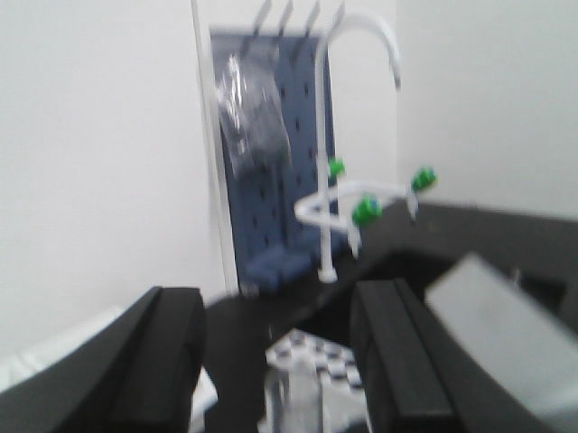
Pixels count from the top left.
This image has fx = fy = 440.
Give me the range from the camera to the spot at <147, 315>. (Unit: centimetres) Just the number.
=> 10.1
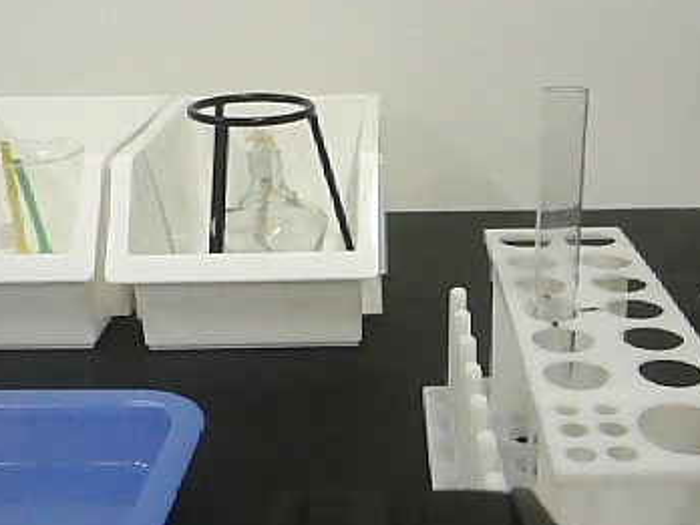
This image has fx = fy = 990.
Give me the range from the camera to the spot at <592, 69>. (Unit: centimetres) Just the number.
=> 80.3
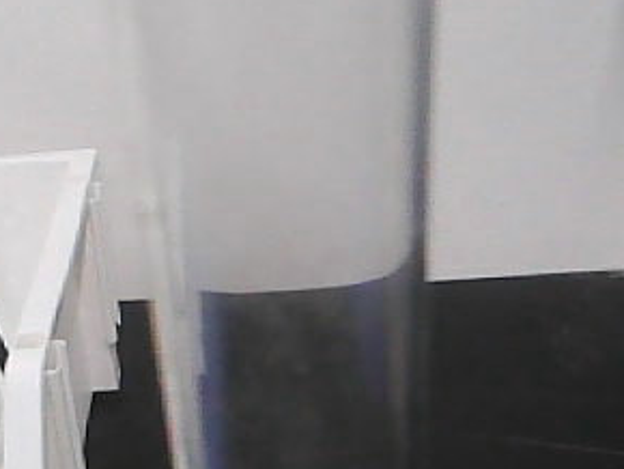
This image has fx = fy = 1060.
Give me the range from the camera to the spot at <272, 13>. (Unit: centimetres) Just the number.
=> 7.9
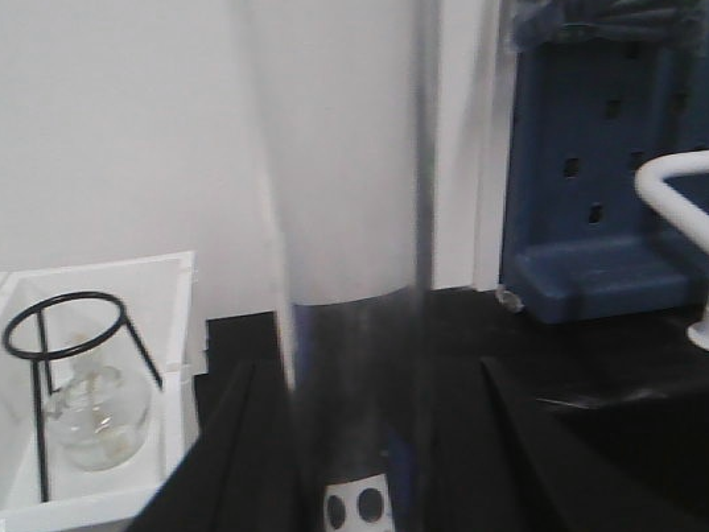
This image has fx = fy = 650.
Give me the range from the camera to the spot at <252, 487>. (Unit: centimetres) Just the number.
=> 7.8
